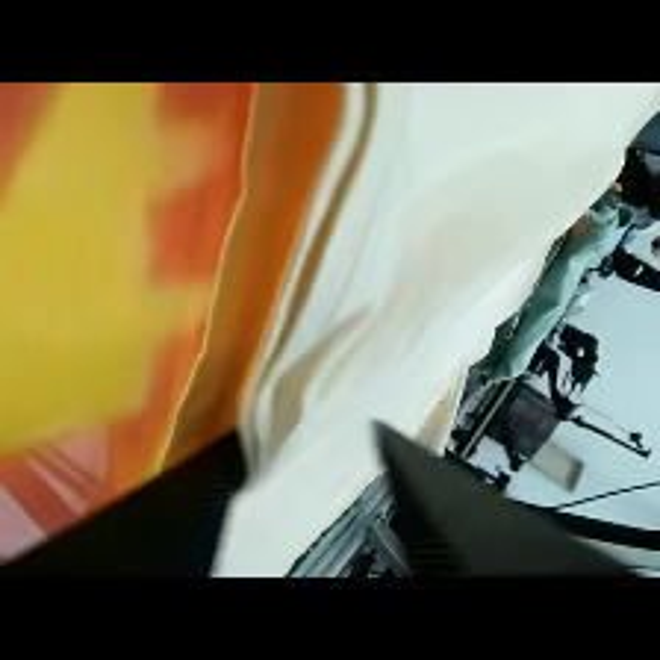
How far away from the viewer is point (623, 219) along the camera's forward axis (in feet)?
3.250

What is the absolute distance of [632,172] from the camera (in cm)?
97.8

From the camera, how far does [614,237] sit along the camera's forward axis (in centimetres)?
95.1

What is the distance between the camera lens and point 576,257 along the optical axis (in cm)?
91.3

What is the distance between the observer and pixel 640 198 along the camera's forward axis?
39.02 inches

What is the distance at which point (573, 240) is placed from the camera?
35.50 inches

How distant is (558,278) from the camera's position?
3.070 feet
